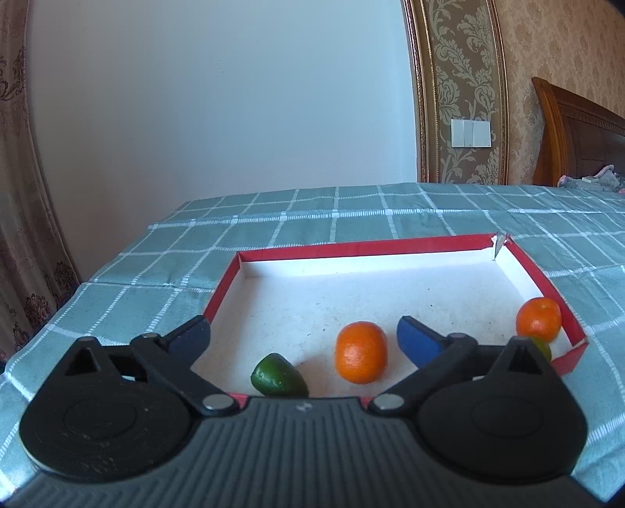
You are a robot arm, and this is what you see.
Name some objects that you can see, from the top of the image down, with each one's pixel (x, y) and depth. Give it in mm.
white light switch: [457, 134], 765 mm
white light switch: [481, 137], 777 mm
red white box: [293, 303], 283 mm
orange fruit: [540, 318], 172 mm
orange fruit: [361, 351], 177 mm
dark green fruit: [274, 376], 168 mm

